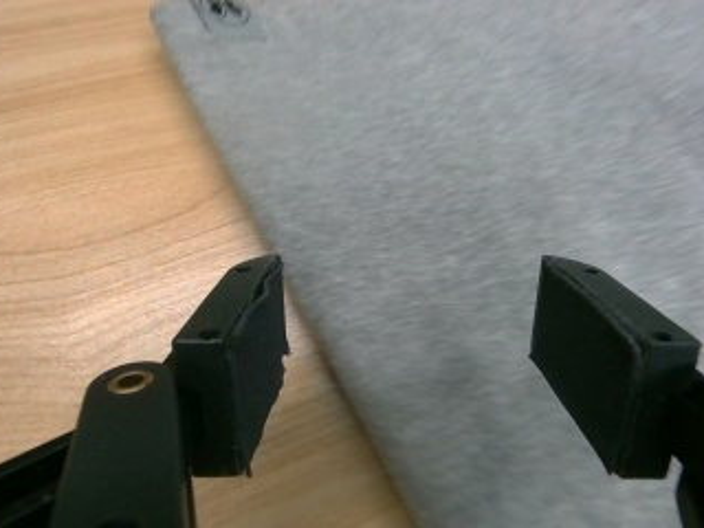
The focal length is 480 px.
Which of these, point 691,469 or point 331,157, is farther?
point 331,157

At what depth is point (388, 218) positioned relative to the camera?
0.13 meters

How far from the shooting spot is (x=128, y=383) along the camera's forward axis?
0.218 ft

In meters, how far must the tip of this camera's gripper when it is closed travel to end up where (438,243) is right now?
0.03

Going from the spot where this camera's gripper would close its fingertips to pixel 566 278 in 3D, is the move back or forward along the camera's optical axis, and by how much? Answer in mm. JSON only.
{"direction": "back", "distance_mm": 29}

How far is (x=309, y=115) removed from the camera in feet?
0.51

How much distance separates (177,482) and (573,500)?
0.08 metres

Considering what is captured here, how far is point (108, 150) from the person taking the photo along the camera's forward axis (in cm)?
15.2

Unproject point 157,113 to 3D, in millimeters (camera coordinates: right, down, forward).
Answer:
(-64, -50, 159)

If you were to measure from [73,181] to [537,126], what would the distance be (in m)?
0.15

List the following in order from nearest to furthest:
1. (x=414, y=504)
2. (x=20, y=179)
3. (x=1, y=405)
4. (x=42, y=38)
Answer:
(x=414, y=504), (x=1, y=405), (x=20, y=179), (x=42, y=38)

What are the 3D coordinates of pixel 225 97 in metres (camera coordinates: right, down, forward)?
(-0.041, -0.054, 0.157)

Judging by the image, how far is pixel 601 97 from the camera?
0.549 ft

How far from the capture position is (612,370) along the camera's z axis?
0.07 metres

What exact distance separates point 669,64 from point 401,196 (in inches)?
4.92

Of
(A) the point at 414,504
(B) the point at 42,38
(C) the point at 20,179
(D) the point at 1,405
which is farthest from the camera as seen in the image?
(B) the point at 42,38

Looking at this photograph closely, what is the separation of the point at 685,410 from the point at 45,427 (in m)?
0.13

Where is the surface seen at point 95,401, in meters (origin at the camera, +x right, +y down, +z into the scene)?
(-0.033, 0.018, 0.061)

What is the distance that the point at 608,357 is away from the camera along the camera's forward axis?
0.235ft

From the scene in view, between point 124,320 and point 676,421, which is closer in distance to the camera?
point 676,421

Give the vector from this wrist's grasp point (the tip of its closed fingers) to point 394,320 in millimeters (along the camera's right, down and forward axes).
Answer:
(-2, 6, 2)

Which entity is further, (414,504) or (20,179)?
(20,179)

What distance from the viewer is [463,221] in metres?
0.14

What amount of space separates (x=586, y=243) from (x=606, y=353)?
0.07 m

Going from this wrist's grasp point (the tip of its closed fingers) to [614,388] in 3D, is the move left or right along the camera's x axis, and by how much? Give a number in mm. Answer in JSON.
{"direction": "right", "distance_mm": 27}

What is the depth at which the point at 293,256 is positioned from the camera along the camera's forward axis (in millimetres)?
124

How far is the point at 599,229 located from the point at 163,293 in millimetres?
127
